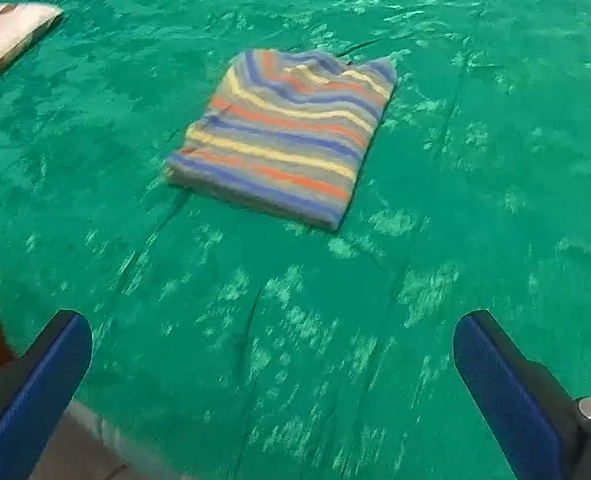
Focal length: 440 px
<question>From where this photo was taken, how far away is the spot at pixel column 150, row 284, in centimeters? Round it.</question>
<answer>37</answer>
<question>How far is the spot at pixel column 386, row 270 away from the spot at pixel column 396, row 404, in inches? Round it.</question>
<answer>5</answer>
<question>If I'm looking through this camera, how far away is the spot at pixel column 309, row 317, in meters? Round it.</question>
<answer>0.35</answer>
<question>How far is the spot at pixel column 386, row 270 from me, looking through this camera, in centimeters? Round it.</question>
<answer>38</answer>
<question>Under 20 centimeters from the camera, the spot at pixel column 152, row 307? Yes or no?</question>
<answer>no</answer>
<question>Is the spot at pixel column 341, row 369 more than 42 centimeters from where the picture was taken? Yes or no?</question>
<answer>no</answer>
